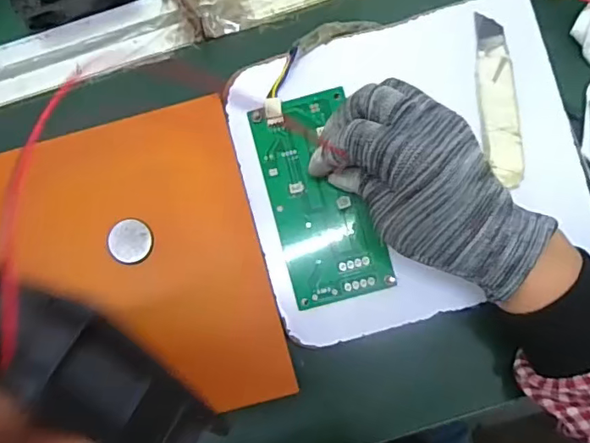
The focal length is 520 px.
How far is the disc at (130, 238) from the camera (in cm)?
33.4
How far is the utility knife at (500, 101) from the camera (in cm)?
33.3
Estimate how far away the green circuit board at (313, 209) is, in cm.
33.6
